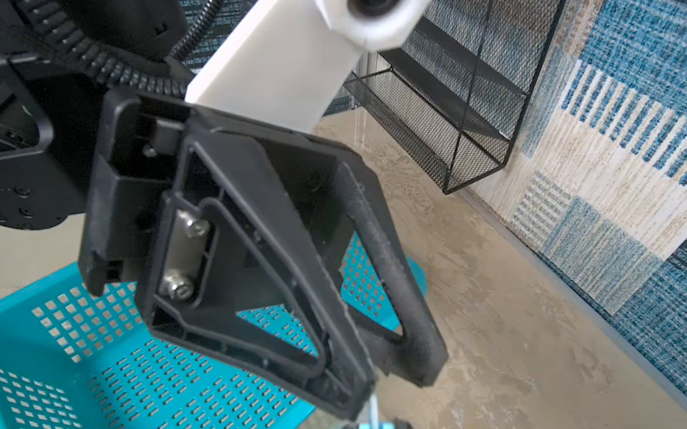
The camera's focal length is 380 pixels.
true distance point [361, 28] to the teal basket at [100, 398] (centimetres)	44.0
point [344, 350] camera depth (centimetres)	9.4
